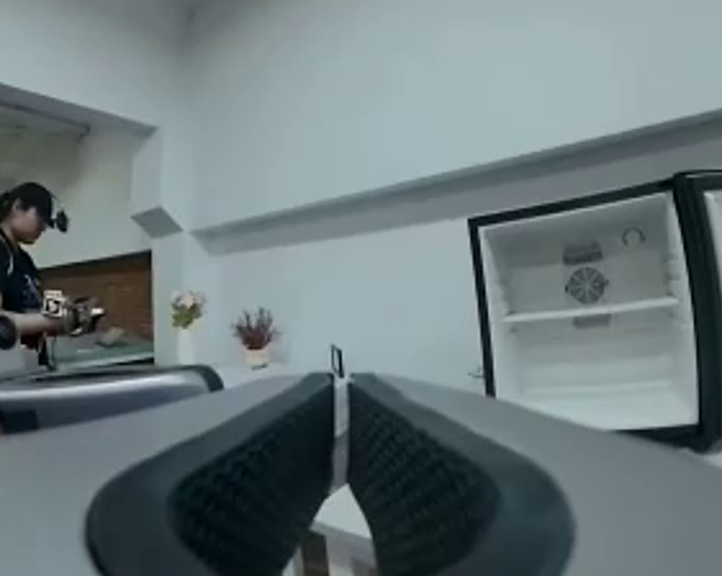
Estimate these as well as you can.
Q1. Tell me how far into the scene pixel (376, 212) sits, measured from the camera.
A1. about 1.661 m

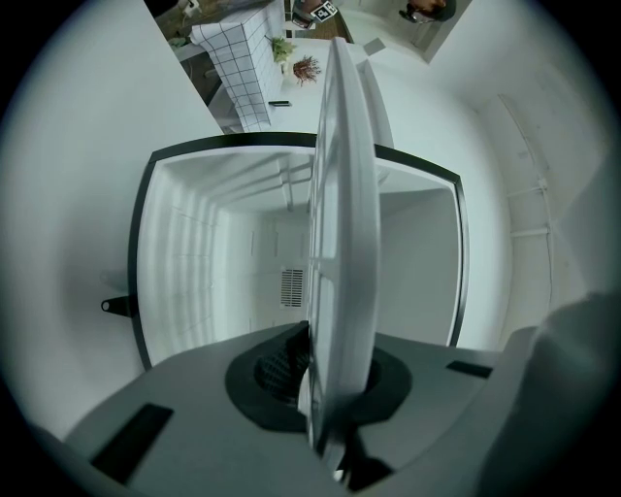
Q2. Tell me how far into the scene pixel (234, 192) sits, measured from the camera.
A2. about 0.230 m

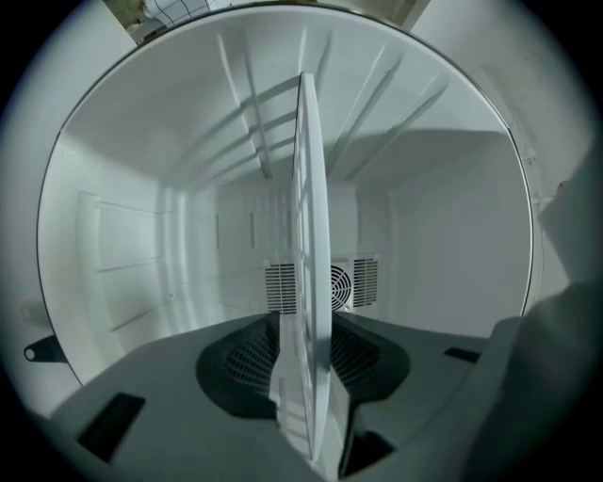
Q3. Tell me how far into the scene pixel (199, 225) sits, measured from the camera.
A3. about 0.214 m

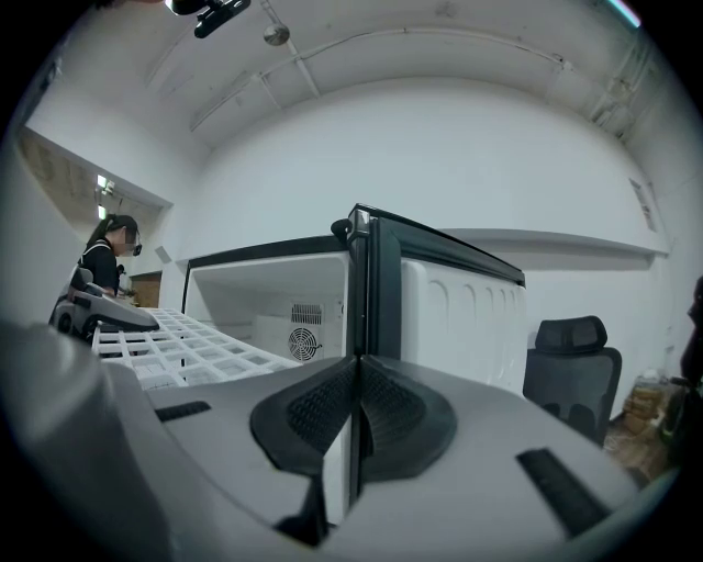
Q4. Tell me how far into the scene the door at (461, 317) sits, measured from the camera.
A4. about 0.176 m

